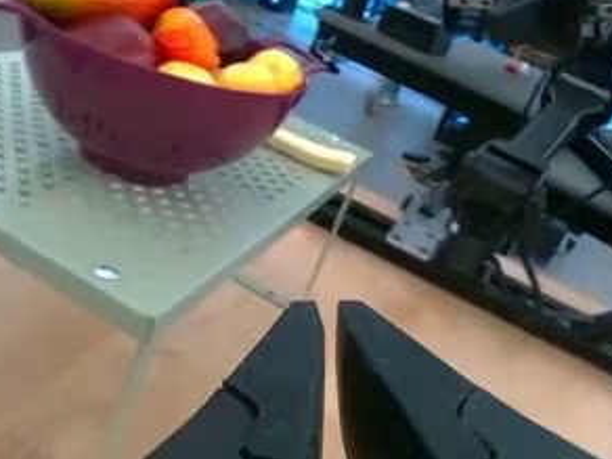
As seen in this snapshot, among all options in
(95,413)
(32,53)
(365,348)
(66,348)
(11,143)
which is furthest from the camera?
(66,348)

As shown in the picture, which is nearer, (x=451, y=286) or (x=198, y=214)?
(x=198, y=214)

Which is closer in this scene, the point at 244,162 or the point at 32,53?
the point at 32,53

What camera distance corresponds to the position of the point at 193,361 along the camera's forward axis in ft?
1.569

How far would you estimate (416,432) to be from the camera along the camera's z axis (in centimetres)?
6.8

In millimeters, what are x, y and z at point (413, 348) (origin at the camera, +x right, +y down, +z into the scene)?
(14, 15, 88)

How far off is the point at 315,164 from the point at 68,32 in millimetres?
201

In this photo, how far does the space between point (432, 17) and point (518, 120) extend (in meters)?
0.255

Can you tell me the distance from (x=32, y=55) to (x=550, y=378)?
543mm

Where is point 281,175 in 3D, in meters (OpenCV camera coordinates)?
(-0.016, -0.034, 0.420)

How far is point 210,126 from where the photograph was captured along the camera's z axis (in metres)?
0.302

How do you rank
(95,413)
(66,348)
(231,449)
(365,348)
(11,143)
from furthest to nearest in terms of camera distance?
1. (66,348)
2. (95,413)
3. (11,143)
4. (365,348)
5. (231,449)

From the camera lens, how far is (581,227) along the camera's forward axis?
1072 mm

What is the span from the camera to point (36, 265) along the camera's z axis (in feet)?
0.858

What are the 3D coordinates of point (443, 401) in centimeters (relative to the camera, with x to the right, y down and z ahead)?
(1.4, 1.8, 7.3)

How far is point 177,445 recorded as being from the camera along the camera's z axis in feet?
0.207

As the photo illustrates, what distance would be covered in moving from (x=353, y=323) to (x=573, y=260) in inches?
41.53

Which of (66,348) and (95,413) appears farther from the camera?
(66,348)

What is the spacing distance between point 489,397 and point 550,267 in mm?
920

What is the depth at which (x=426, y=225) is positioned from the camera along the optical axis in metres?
0.814

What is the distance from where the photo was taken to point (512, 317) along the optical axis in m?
0.720

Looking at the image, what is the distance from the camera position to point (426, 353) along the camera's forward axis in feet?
0.285

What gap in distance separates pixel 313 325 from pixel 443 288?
656 millimetres
